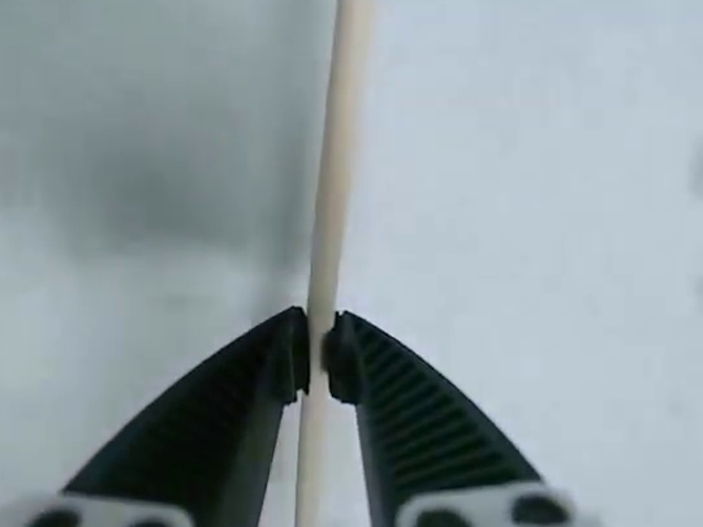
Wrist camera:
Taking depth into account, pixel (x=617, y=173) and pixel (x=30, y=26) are 6 inches apart.
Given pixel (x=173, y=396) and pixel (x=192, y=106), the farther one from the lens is pixel (x=192, y=106).
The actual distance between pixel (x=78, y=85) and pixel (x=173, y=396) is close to 3 inches.
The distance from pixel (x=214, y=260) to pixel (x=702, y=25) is 5 inches.
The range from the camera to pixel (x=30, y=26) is 5 inches.
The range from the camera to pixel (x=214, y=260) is 6 inches.
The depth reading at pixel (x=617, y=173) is 5 inches.
